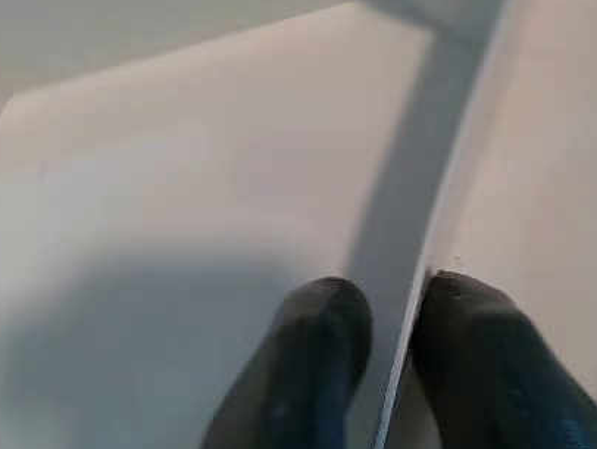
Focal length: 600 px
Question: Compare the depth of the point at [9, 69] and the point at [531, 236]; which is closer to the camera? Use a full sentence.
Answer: Of the point at [9, 69] and the point at [531, 236], the shallower in depth is the point at [531, 236].

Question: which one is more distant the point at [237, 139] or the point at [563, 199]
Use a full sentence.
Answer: Between the point at [563, 199] and the point at [237, 139], the one that lies farther from the camera is the point at [237, 139].

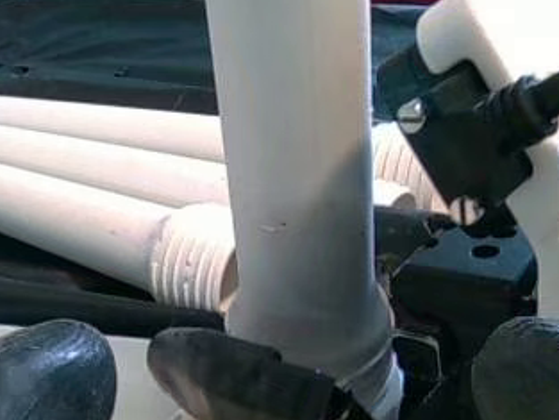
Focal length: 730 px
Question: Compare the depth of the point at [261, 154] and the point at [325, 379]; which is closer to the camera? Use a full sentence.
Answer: Of the point at [261, 154] and the point at [325, 379], the shallower in depth is the point at [325, 379].

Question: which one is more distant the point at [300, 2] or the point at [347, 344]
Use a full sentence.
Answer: Between the point at [347, 344] and the point at [300, 2], the one that lies farther from the camera is the point at [347, 344].

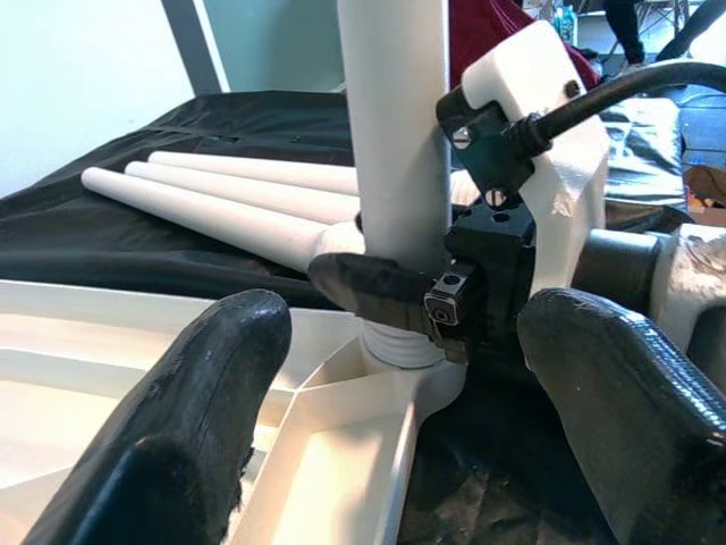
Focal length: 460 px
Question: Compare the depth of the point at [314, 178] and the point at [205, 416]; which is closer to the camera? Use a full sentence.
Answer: Of the point at [314, 178] and the point at [205, 416], the shallower in depth is the point at [205, 416].

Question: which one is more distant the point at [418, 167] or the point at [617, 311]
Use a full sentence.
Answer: Between the point at [617, 311] and the point at [418, 167], the one that lies farther from the camera is the point at [418, 167].

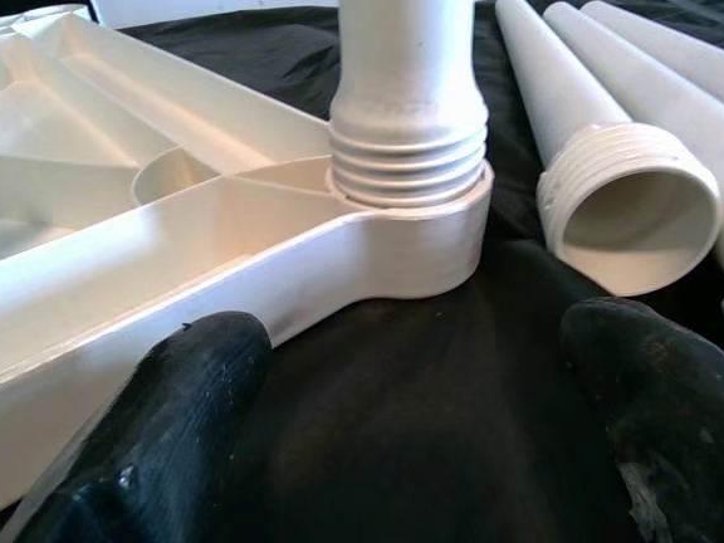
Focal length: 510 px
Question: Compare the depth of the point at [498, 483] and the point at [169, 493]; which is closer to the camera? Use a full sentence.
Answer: Of the point at [498, 483] and the point at [169, 493], the shallower in depth is the point at [169, 493].

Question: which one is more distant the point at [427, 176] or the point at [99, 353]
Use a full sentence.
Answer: Between the point at [99, 353] and the point at [427, 176], the one that lies farther from the camera is the point at [427, 176].

